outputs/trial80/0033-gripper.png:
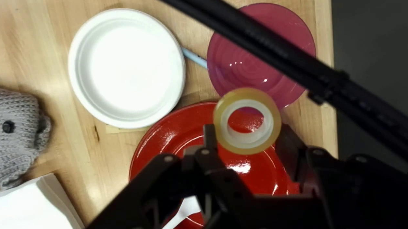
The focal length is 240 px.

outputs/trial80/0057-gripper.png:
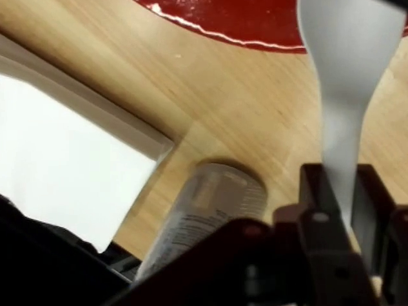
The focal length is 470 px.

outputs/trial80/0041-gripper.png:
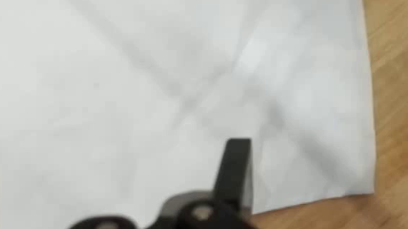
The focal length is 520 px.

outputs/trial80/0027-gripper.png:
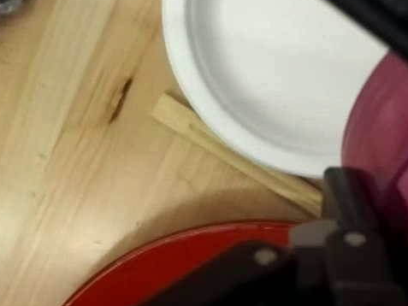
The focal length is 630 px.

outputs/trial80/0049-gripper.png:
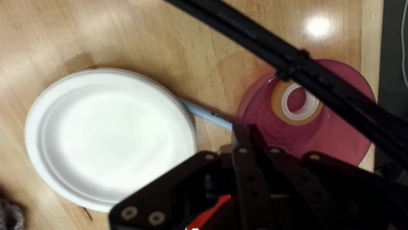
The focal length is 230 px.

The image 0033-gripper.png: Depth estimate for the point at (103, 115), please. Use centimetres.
32.7 centimetres
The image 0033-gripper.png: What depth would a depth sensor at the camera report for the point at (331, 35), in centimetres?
29.9 centimetres
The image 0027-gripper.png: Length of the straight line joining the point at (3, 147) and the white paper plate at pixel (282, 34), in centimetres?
15.7 centimetres
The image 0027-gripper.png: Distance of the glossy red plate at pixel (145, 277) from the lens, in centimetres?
30.9 centimetres
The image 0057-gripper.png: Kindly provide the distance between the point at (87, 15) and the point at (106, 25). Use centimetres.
1.3 centimetres
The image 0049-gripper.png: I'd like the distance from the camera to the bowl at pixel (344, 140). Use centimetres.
22.8 centimetres
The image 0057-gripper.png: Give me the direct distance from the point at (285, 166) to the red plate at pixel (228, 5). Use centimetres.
13.6 centimetres
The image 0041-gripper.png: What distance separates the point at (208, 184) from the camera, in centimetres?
23.9 centimetres
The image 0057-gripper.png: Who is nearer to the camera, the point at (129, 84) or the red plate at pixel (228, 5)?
The red plate at pixel (228, 5)
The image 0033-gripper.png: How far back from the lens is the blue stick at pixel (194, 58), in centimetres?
31.7 centimetres
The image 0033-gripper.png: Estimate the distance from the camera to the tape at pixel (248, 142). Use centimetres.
18.0 centimetres
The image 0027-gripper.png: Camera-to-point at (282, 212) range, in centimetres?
32.5 centimetres
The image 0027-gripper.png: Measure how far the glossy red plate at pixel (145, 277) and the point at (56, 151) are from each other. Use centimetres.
8.3 centimetres
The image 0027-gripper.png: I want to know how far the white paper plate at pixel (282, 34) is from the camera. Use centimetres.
29.9 centimetres
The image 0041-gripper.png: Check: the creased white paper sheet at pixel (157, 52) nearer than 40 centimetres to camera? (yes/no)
Yes
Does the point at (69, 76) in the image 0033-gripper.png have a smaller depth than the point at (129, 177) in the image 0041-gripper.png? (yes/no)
No
